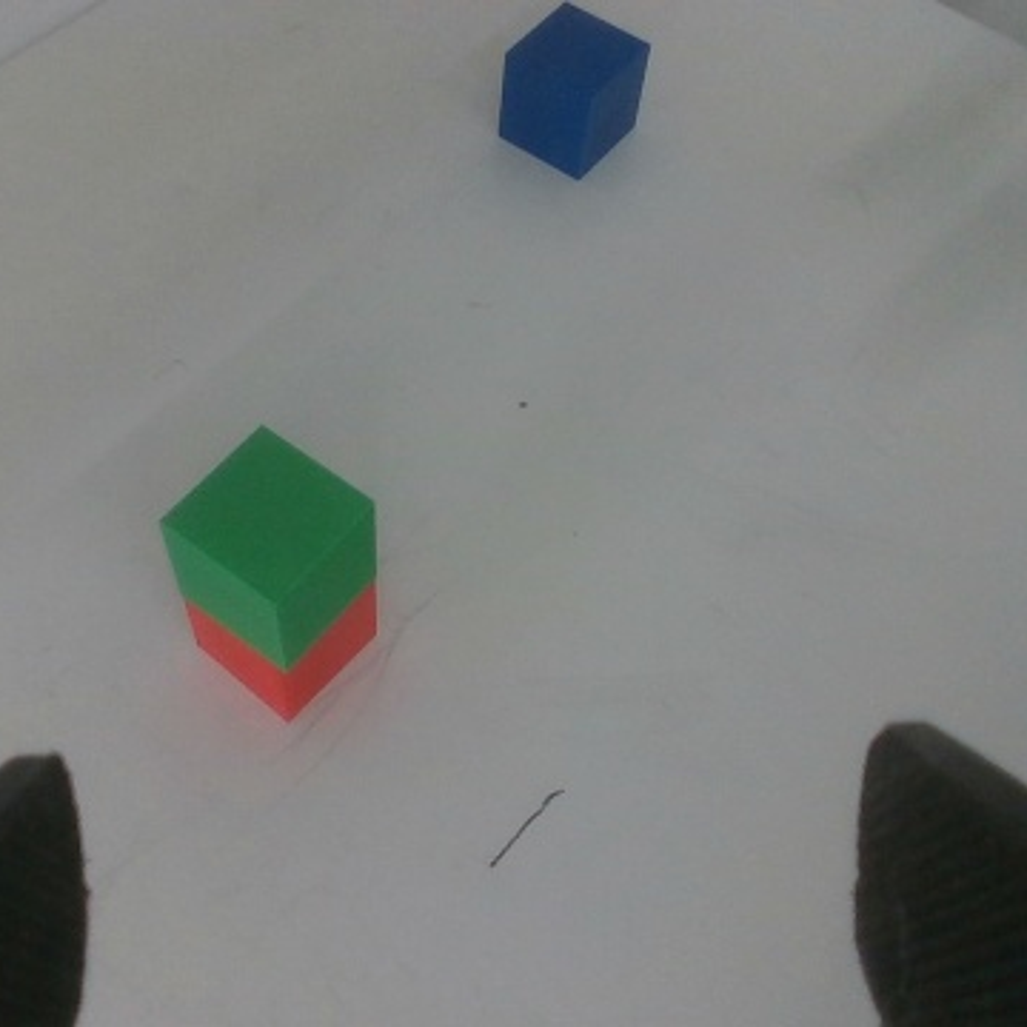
Q1. Suppose a laser rangefinder on the camera measures both. Which reflection returns later, the green cube at x=269, y=529 or the blue cube at x=571, y=81?
A1. the blue cube

Q2. If a tool sweeps the green cube at x=269, y=529 leftward in the camera image, does the green cube at x=269, y=529 get closer to the blue cube at x=571, y=81?
A2. no

Q3. Turn this photo 90° to the right: does the green cube at x=269, y=529 end up above or below the blue cube at x=571, y=81?
A3. above

Q4. Calling sorted(objects, key=lambda o: o.y) on pixel coordinates with y pointing down, which is first, the green cube at x=269, y=529 or the blue cube at x=571, y=81?
A4. the blue cube

